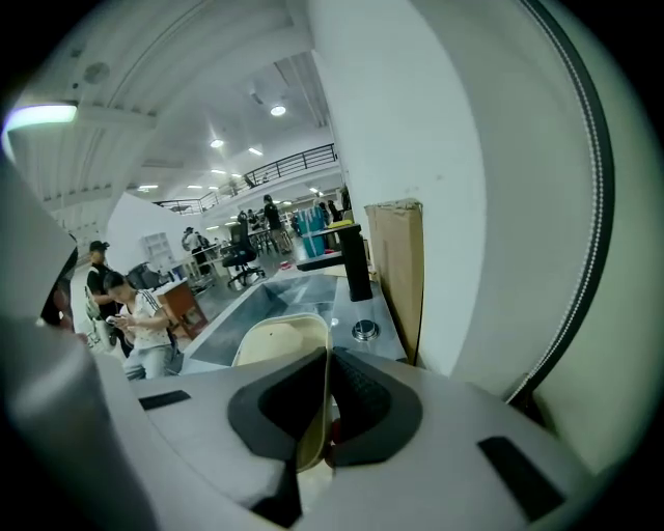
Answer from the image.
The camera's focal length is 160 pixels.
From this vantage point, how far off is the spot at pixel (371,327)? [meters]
0.277 m or so.
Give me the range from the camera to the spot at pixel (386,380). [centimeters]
6.6 cm, roughly.
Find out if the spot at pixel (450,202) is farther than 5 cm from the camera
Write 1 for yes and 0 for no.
1
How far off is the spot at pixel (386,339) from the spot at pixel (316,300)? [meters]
~0.429 m
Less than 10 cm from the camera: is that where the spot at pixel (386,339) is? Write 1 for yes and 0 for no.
0
